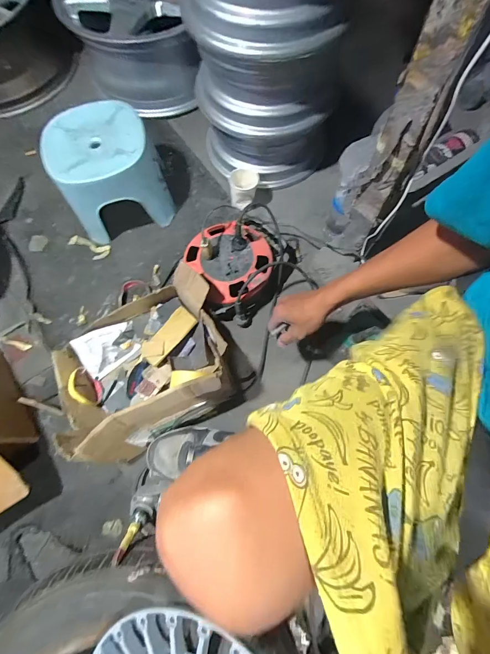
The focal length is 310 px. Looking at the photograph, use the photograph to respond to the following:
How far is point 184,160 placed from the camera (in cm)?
92.8

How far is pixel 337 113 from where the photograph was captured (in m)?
0.72

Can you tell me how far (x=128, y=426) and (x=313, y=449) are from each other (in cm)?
46.1

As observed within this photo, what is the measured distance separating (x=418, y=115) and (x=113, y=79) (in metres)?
0.94

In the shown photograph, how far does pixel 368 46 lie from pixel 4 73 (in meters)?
1.03

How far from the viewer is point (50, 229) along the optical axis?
0.85 meters

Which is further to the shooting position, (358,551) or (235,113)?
(235,113)

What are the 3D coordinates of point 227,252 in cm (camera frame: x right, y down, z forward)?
(-4.0, -17.0, 70.3)

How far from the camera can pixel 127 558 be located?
48.7 centimetres

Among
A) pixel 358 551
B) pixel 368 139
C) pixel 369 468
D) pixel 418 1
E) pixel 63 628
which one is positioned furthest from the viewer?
pixel 418 1

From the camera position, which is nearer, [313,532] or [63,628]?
[313,532]

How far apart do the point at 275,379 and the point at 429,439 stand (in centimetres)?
45.9

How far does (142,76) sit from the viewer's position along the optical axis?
2.967 feet

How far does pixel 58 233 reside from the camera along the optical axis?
849 millimetres

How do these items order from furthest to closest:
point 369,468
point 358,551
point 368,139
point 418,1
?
1. point 418,1
2. point 368,139
3. point 369,468
4. point 358,551

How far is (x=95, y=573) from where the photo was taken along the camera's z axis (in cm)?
46.6

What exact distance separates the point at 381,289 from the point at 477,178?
0.19 m

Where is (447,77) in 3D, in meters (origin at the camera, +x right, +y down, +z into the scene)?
(0.208, -0.256, 0.317)

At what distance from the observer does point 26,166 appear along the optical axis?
95.3cm

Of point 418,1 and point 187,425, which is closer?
point 187,425

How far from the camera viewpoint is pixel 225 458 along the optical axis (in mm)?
195

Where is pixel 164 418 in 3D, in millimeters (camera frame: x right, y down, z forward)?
(-157, 179, 603)

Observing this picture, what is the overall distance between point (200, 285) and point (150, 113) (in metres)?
0.69
